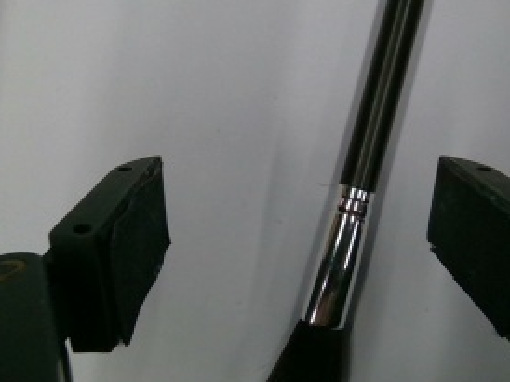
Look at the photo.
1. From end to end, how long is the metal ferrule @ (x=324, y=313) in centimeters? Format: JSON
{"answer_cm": 4.5}
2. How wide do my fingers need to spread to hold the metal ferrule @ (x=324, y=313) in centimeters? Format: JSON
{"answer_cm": 1.2}
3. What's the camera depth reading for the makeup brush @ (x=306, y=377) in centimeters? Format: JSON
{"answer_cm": 13.1}
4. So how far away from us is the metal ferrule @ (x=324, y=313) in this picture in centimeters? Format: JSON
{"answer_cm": 13.1}
